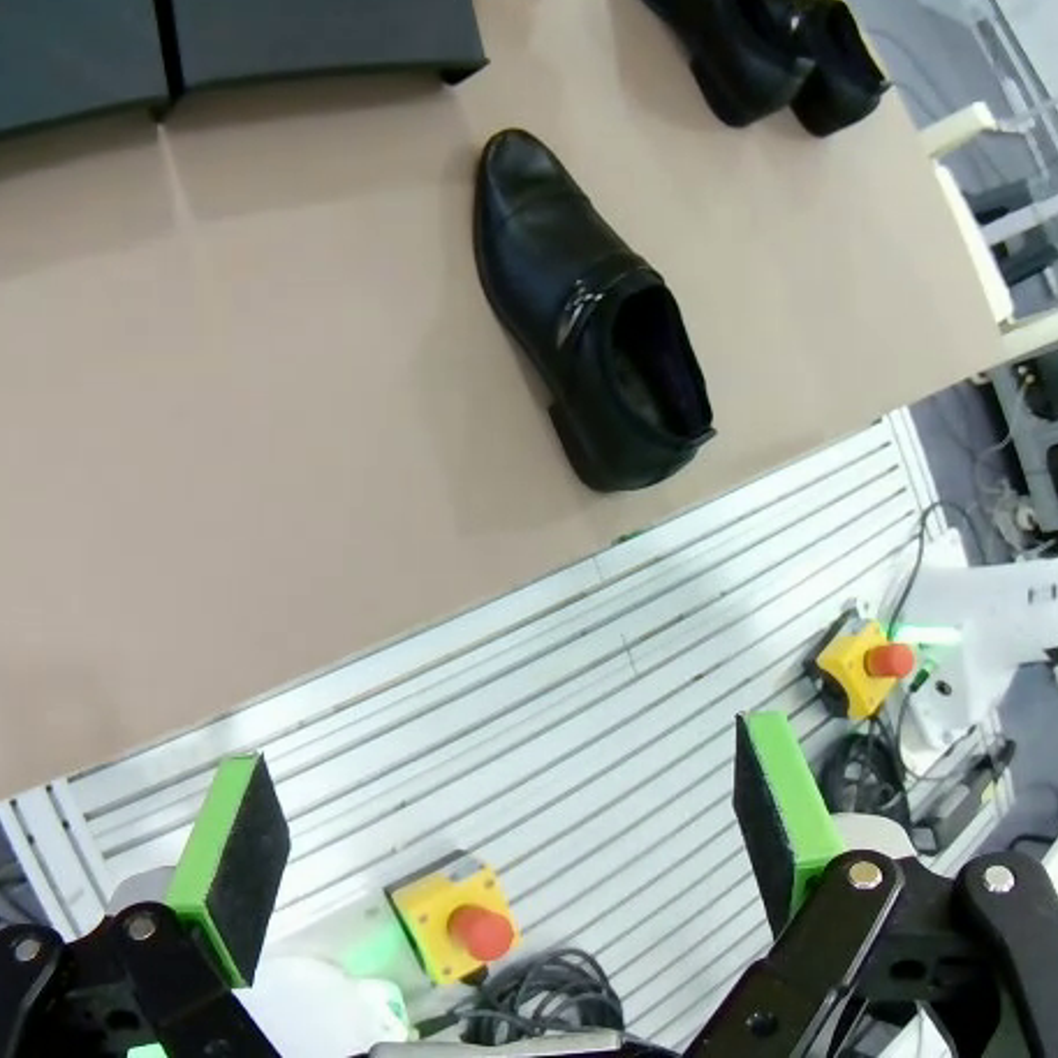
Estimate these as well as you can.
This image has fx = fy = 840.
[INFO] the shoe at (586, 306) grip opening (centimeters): 10.1
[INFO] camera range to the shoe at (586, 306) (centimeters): 50.6
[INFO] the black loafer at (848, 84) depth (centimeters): 71.8
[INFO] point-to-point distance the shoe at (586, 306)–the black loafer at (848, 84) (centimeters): 47.4
